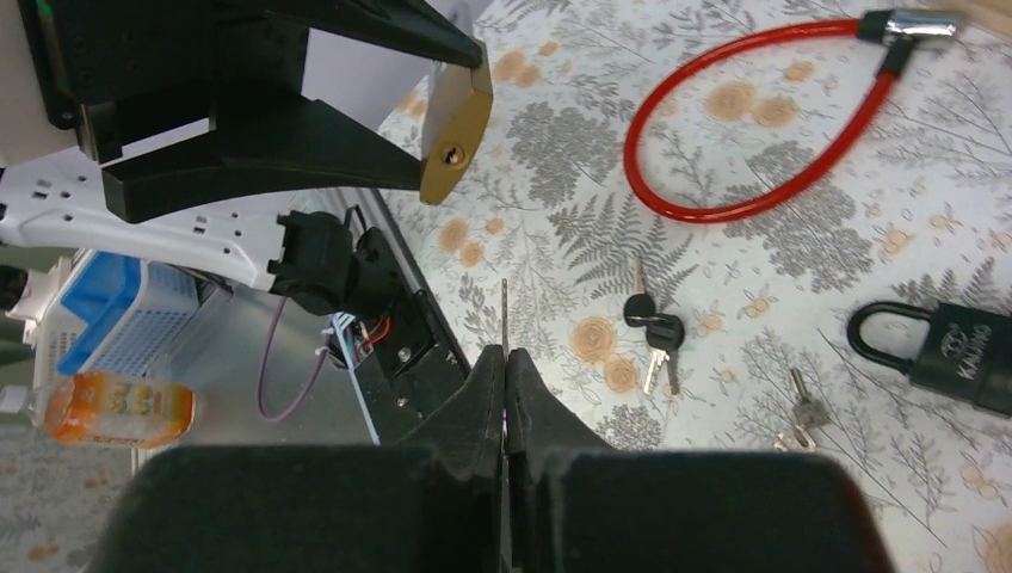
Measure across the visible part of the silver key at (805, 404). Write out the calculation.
Real span: about 3.8 cm
Edges: (790, 374), (817, 427)
Span in pixels = sqrt((817 - 790)^2 + (427 - 374)^2) = 59 px
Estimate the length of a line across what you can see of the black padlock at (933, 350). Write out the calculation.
Real span: about 5.2 cm
Edges: (925, 388), (945, 303)
Span in pixels = sqrt((945 - 925)^2 + (388 - 303)^2) = 87 px
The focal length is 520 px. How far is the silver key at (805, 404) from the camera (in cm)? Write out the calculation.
Distance from the camera = focal length * real span / span in pixels = 520 * 3.8 / 59 = 33.5 cm
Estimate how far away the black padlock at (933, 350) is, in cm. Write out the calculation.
Distance from the camera = focal length * real span / span in pixels = 520 * 5.2 / 87 = 31.1 cm
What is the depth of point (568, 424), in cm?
8.9
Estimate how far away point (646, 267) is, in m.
0.44
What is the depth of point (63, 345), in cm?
92.7
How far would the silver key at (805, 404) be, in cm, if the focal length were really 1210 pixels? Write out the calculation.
Distance from the camera = focal length * real span / span in pixels = 1210 * 3.8 / 59 = 77.9 cm
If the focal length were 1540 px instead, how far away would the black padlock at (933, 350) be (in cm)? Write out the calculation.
Distance from the camera = focal length * real span / span in pixels = 1540 * 5.2 / 87 = 92.0 cm
